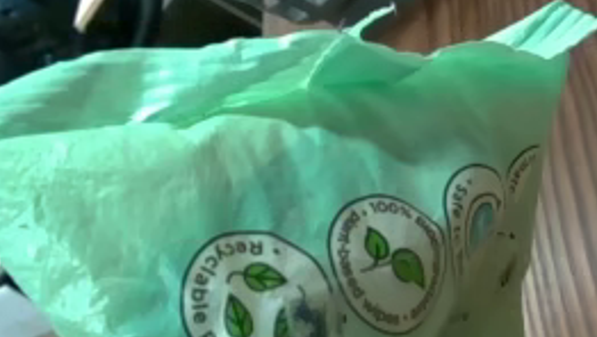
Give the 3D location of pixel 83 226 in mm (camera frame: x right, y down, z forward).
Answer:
(-22, 6, 75)

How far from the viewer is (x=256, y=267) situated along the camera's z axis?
7.3cm

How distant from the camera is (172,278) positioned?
72 millimetres

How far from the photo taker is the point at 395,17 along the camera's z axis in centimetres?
48.6

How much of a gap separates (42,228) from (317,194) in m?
0.029

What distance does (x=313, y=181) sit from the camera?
0.078m

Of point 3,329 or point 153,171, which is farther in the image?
point 3,329

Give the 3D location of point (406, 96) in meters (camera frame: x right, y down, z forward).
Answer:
(0.013, -0.009, 0.091)

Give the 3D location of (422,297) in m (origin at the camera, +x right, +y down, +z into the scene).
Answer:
(0.013, 0.014, 0.079)

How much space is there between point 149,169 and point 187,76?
16 mm

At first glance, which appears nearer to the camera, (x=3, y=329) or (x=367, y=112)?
(x=367, y=112)

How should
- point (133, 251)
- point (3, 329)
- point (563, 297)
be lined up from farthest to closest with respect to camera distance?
point (3, 329), point (563, 297), point (133, 251)

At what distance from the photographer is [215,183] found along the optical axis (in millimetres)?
76

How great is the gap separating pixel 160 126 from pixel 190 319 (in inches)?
0.91

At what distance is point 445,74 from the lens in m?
0.095

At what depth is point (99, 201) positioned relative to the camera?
0.076 meters

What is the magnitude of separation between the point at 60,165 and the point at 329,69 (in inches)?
1.29

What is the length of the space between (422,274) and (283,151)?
0.066 feet

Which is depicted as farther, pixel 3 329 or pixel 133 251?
pixel 3 329

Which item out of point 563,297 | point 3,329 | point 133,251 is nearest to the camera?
point 133,251

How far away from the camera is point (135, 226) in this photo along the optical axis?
7.4cm

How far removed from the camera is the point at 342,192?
7.9 centimetres

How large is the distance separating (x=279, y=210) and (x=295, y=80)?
0.062ft
